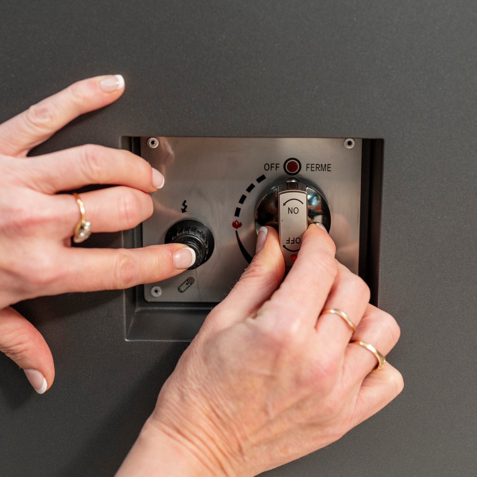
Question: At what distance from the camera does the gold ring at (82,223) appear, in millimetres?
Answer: 245

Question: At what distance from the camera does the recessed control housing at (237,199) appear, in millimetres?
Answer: 290

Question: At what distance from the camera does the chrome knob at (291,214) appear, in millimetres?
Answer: 271

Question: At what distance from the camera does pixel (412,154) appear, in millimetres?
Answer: 257

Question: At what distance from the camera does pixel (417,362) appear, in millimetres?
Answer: 274

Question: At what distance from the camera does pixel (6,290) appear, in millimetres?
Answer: 250

